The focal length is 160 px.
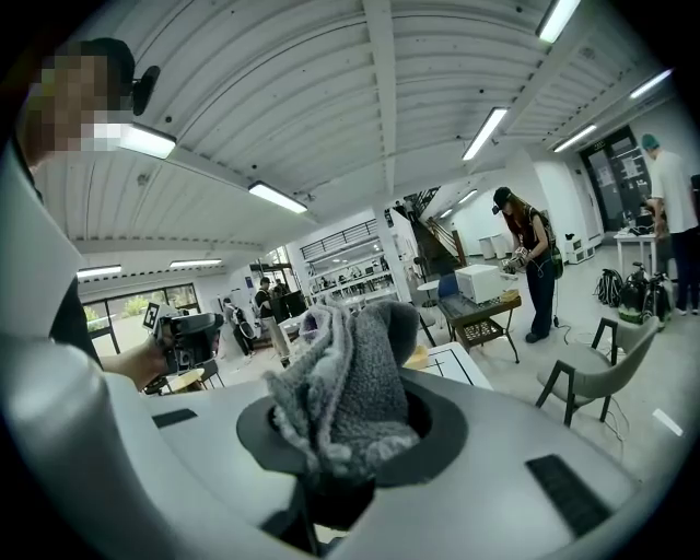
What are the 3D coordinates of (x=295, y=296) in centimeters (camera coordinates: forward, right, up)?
(318.8, -111.5, -28.0)

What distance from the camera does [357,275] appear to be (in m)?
4.131

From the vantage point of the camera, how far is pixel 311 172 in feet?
7.470

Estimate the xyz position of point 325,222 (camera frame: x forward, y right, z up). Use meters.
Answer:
(4.074, -0.681, 1.552)

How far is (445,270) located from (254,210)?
12.785 ft

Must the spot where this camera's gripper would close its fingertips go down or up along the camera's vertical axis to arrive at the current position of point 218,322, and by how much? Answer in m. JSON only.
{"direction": "down", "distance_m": 0.031}

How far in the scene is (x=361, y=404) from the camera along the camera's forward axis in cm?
6.2

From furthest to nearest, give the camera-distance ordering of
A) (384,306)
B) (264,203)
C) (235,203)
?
(264,203) > (235,203) > (384,306)

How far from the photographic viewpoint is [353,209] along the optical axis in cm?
382.3

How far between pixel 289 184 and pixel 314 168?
0.491m

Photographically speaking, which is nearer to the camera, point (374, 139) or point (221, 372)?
point (374, 139)

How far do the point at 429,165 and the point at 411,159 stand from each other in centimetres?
62.6

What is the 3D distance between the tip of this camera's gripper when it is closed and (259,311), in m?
3.582

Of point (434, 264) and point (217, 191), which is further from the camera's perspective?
point (434, 264)

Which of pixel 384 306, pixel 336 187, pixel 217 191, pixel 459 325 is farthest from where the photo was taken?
pixel 336 187

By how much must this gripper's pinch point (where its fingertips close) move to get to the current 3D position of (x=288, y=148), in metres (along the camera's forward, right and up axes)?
(1.535, -0.783, 1.727)

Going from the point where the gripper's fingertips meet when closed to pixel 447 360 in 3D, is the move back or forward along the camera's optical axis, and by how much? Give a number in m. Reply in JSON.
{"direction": "forward", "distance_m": 0.459}

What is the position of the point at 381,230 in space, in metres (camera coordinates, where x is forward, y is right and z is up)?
(3.656, 0.669, 1.208)

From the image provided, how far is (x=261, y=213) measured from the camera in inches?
114.72

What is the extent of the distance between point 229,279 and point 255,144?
4782 mm

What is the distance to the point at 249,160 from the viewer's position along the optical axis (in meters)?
1.567

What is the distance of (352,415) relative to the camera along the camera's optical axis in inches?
2.34

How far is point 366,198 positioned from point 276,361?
4.188 meters

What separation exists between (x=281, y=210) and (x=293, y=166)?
4.070ft

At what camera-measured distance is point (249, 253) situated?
4.215 meters

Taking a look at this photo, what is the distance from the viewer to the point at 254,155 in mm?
1534

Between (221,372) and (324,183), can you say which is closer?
(324,183)
